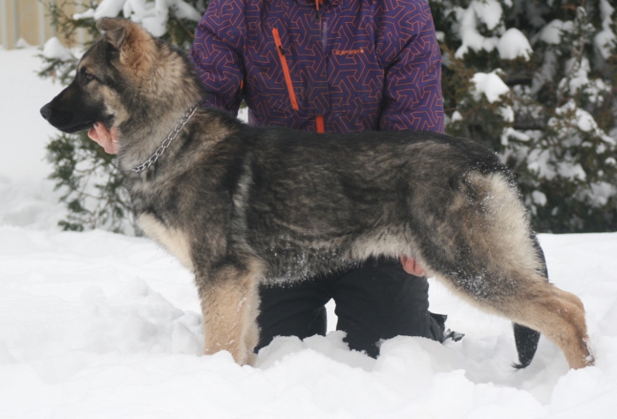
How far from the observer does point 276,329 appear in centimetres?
376

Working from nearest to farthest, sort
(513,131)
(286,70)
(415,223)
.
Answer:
(415,223) < (286,70) < (513,131)

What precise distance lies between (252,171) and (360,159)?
530 millimetres

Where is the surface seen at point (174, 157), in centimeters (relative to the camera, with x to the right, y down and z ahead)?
(-65, -25, 306)

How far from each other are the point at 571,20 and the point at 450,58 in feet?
4.79

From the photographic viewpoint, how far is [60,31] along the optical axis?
263 inches

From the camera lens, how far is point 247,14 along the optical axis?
3484mm

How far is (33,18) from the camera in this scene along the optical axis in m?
10.3

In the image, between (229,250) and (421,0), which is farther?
(421,0)

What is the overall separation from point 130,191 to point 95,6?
13.8 feet

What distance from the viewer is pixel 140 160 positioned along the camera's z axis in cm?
313

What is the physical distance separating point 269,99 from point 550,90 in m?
3.88

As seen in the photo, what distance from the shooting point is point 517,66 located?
20.4 feet

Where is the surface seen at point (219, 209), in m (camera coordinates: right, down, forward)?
(-0.42, 0.00, 2.94)

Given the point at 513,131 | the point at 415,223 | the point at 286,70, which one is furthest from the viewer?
the point at 513,131

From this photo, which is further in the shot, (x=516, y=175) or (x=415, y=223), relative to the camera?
(x=516, y=175)

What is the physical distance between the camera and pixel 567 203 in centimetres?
627

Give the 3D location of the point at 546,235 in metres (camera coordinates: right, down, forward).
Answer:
(2.00, 0.22, 5.25)

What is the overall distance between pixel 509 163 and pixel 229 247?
418cm

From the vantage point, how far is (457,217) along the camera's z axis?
9.27ft

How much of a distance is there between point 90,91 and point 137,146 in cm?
34

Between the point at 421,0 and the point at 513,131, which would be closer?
the point at 421,0

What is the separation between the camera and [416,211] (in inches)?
114
